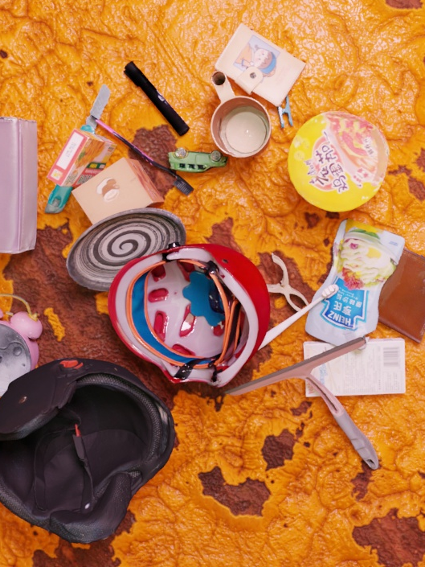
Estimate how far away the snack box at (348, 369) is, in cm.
114.8
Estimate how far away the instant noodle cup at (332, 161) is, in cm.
106.9
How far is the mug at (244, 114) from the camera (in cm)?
106.6
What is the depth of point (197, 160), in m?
1.088
